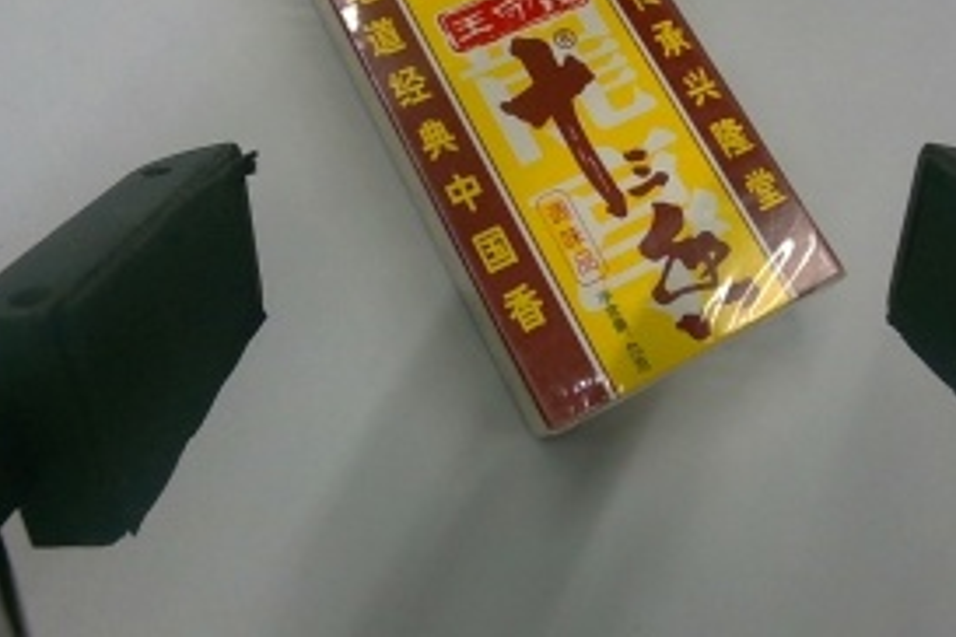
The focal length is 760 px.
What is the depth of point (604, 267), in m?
0.13
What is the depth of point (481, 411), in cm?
13.8
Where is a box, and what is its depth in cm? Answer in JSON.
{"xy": [628, 236], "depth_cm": 12.8}
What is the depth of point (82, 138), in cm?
14.5
